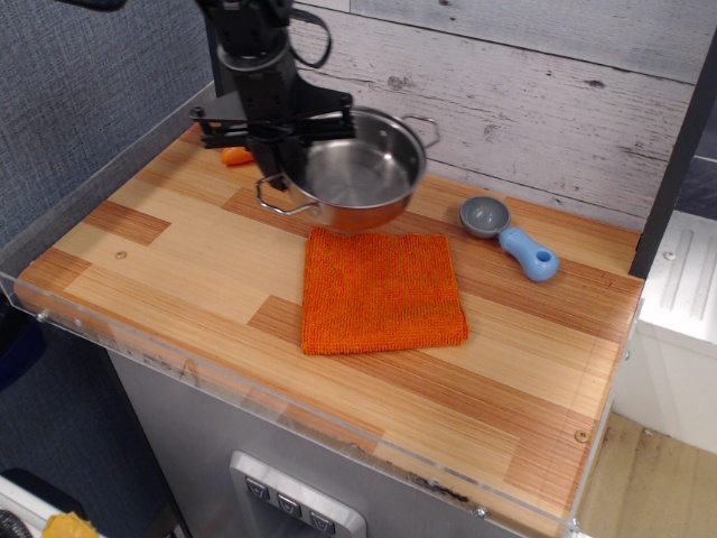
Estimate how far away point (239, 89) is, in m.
0.400
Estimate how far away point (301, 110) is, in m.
0.418
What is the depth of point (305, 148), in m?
0.436
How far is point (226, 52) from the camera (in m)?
0.381
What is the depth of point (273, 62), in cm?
37.9
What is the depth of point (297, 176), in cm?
45.9
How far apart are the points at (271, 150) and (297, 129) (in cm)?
2.7
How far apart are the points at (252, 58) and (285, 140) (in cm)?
6.3
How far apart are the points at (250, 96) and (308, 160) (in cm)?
6.1
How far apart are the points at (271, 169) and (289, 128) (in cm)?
3.5
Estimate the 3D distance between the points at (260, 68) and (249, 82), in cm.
2.0
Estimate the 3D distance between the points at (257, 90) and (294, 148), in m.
0.048
